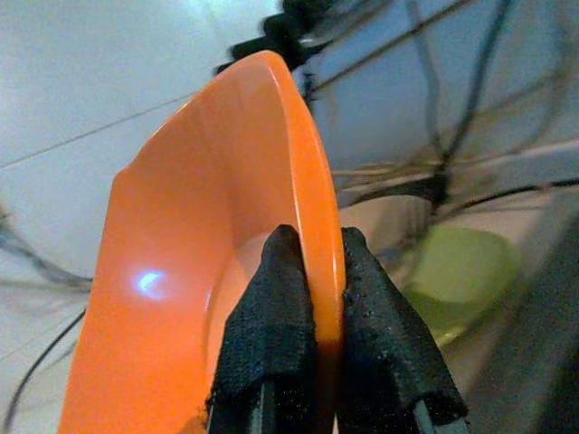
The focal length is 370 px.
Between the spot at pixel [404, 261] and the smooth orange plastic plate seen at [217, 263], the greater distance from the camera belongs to the spot at pixel [404, 261].
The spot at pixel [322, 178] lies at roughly 8.0 centimeters from the camera.
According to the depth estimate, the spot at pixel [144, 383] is 20.7 centimeters from the camera.
